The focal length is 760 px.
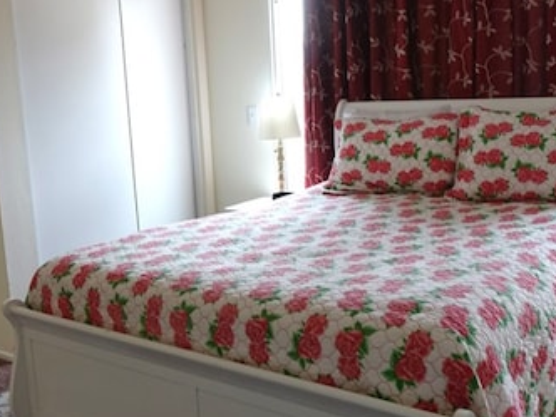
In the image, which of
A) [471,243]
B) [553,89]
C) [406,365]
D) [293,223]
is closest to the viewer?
[406,365]

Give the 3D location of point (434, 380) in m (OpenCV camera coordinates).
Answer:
(0.34, 0.37, 1.66)

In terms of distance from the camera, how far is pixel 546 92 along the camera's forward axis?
348cm

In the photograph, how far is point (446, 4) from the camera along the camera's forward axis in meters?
3.67

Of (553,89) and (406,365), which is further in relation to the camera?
(553,89)

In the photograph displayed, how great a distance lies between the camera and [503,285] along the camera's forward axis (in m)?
2.00

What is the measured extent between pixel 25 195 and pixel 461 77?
2.14 metres

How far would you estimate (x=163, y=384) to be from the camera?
2110 mm

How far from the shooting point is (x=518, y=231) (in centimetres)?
256

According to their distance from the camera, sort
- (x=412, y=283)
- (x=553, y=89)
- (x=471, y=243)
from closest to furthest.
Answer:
(x=412, y=283), (x=471, y=243), (x=553, y=89)

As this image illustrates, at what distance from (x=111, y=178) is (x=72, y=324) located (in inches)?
74.9

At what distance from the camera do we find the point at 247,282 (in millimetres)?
2072

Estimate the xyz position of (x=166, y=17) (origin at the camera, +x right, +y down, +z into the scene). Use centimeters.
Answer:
(-64, -110, 436)

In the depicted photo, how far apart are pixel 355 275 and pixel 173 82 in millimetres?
2636

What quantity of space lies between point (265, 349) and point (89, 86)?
2.43m

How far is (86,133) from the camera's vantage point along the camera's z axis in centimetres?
390

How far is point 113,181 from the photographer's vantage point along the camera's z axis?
13.4 feet

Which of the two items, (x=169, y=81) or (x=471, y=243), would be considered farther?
(x=169, y=81)

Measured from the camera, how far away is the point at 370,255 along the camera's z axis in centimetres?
235

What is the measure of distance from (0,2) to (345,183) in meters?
1.77

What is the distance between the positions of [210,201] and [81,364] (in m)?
2.45

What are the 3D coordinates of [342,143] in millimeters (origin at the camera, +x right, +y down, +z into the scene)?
(305, -311, 3631)

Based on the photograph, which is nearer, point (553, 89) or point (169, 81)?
point (553, 89)
